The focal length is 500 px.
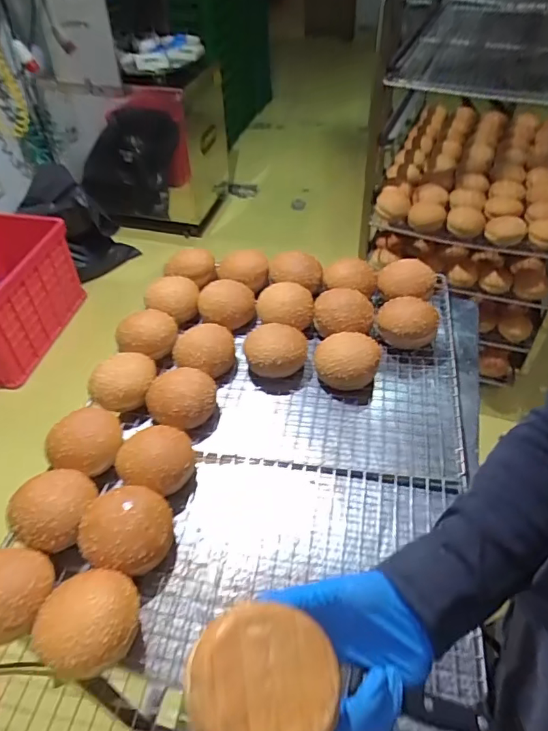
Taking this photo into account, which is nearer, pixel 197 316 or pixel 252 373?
pixel 252 373

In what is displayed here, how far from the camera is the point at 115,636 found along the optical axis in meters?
0.473

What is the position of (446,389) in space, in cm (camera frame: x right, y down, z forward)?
(25.0, 3.4, 72.7)

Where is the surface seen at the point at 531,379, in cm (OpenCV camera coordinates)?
(94.1, 5.1, 183.8)

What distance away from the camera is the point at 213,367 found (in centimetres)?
76.4

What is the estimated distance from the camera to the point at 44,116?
2.371m

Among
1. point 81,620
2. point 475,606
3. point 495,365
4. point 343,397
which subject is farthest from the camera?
point 495,365

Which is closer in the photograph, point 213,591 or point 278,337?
point 213,591

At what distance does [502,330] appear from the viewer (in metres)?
1.534

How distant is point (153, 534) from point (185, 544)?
0.058 metres

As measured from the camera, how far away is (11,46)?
1951 mm

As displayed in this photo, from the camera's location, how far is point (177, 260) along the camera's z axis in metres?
0.906

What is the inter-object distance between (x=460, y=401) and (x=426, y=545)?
0.360 m

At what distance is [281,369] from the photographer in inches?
28.97

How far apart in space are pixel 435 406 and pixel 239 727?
20.23 inches

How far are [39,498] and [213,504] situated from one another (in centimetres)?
19.9

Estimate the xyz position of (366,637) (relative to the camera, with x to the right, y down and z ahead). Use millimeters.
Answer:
(66, 193, 358)

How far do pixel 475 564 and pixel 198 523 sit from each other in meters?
0.337

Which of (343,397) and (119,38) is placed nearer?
(343,397)

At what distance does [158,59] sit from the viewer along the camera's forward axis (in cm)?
205.7

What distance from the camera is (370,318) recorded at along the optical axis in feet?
2.605

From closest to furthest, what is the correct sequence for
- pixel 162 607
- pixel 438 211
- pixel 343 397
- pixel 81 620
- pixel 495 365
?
pixel 81 620 < pixel 162 607 < pixel 343 397 < pixel 438 211 < pixel 495 365

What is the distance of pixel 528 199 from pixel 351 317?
0.861 m
